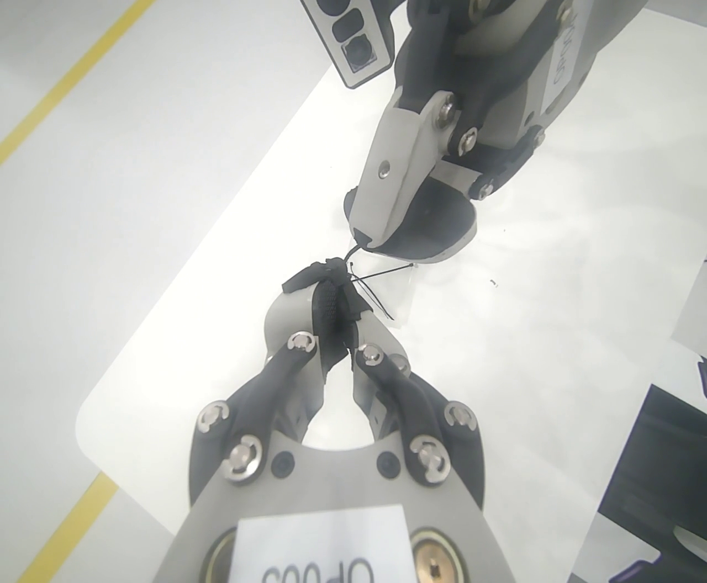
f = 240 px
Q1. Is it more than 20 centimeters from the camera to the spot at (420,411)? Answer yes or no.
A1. no

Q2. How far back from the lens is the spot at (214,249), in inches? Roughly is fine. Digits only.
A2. 15

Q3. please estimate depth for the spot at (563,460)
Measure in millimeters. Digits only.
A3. 287

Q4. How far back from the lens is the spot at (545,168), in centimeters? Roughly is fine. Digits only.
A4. 35

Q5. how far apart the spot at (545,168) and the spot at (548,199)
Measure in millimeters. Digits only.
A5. 49

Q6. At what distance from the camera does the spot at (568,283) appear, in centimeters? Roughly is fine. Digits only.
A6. 32

